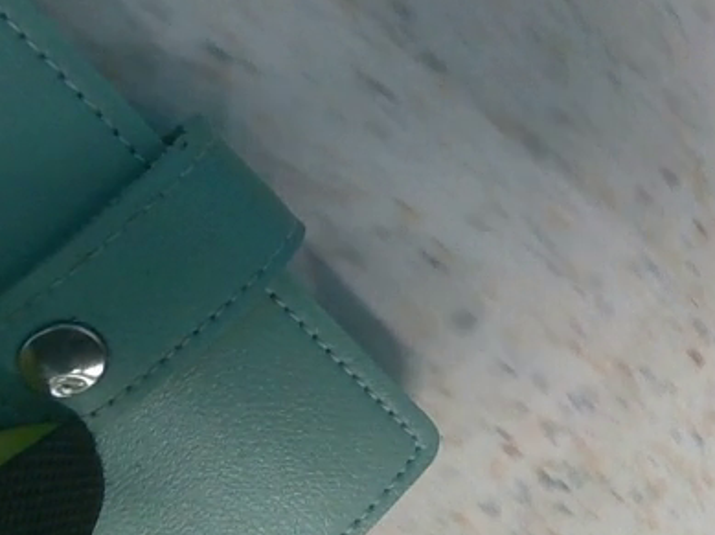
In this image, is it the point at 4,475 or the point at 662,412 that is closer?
the point at 4,475

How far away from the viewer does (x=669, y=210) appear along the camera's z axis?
0.13 meters

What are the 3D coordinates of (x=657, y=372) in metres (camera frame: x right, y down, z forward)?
(0.059, 0.021, 0.139)

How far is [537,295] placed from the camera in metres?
0.13

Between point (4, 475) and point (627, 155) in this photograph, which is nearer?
point (4, 475)

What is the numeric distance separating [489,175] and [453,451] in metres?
0.05

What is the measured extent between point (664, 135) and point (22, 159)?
0.11 meters

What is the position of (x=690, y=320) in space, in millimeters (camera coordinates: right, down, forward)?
(67, 11, 139)

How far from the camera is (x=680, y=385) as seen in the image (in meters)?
0.14

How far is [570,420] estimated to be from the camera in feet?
0.44

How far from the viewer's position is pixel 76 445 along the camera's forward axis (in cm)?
9.4

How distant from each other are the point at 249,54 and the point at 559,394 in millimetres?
82

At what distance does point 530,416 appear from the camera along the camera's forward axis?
13.2 centimetres

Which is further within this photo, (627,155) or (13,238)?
(627,155)

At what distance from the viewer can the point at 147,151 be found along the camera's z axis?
97mm

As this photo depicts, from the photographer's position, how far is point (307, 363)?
0.11 m

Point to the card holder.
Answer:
(6, 147)

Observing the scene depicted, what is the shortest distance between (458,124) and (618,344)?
0.05 metres
